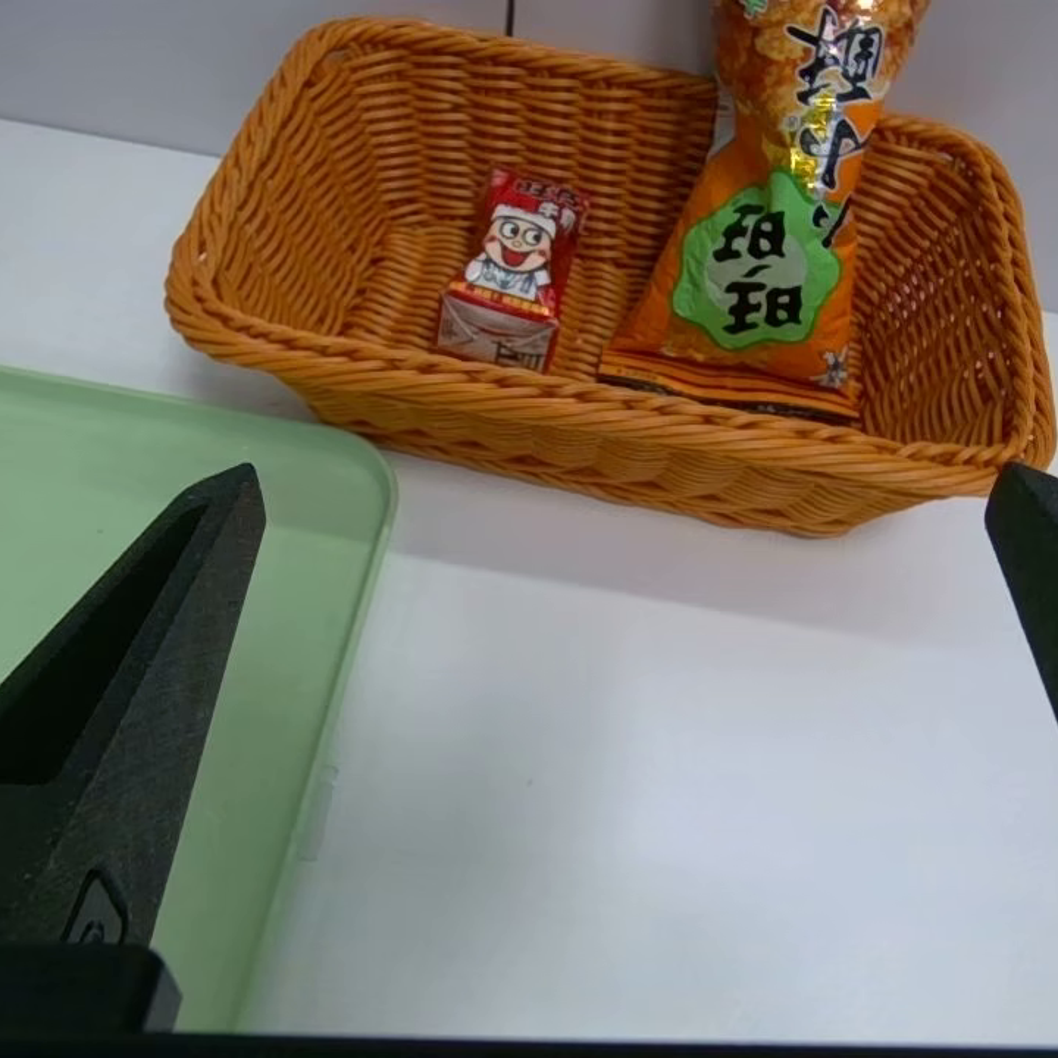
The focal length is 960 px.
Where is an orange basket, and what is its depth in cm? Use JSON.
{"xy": [404, 105], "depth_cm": 41.6}
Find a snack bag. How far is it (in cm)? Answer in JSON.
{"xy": [503, 299], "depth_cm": 36.7}
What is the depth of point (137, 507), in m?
0.357
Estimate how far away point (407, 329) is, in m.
0.405
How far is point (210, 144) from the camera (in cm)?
47.3
